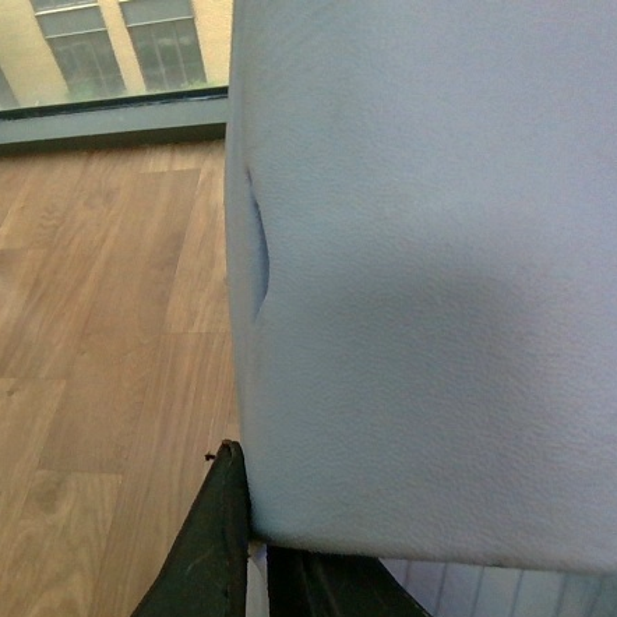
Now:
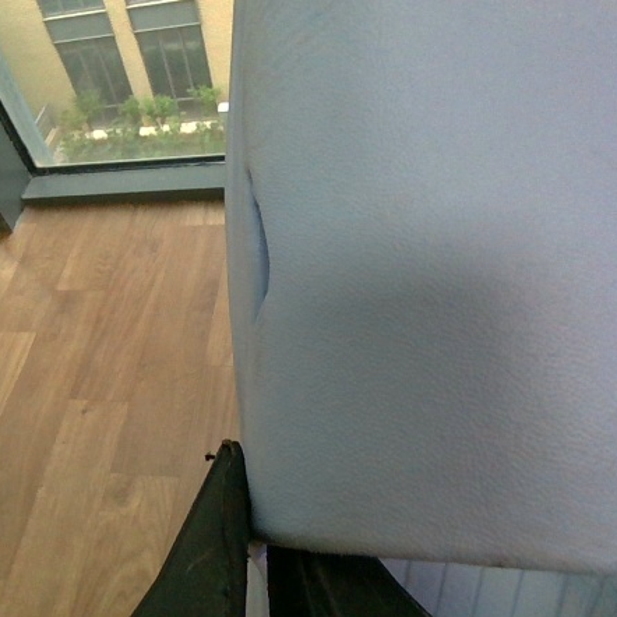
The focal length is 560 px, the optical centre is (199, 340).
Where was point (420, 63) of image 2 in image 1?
moved
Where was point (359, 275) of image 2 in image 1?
moved
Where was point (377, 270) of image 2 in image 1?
moved
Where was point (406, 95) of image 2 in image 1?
moved
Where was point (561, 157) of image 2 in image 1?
moved
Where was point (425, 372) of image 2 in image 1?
moved
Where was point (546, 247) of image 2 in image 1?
moved
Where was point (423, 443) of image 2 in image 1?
moved
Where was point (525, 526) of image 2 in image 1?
on the gripper
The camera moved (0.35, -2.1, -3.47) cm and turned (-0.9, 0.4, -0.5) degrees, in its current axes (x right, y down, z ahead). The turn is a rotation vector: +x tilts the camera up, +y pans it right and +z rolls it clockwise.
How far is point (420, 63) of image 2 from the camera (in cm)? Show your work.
Match in image 1: it moved, so can't triangulate
Estimated depth ≈ 7.1 cm
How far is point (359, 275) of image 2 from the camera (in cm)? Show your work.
Match in image 1: it moved, so can't triangulate
Estimated depth ≈ 6.8 cm
